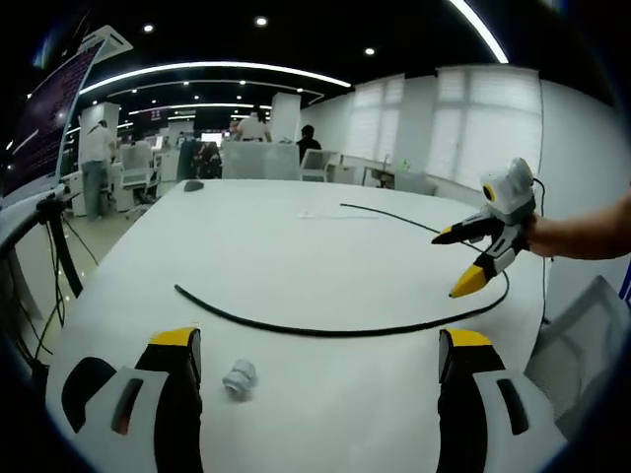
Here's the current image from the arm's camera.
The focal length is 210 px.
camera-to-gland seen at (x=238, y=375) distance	13.6 centimeters
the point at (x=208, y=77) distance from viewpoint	334.4 centimeters
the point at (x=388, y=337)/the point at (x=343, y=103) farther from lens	the point at (x=343, y=103)
